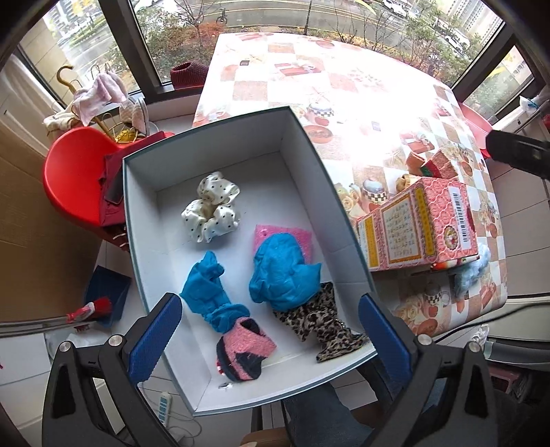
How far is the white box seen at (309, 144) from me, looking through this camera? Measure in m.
0.206m
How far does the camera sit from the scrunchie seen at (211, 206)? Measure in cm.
24.9cm
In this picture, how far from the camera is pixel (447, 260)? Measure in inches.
5.2in
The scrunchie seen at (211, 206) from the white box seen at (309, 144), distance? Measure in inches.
5.3in
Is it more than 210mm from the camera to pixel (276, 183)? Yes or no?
yes
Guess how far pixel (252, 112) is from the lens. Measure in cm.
20.8cm
